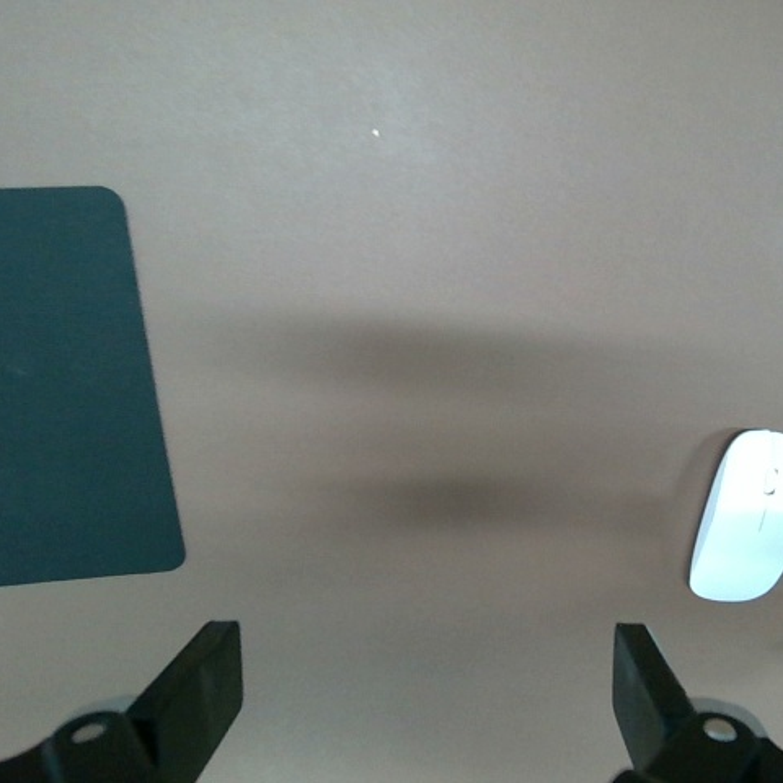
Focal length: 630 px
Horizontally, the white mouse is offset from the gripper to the right.
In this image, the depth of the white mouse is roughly 14 inches.
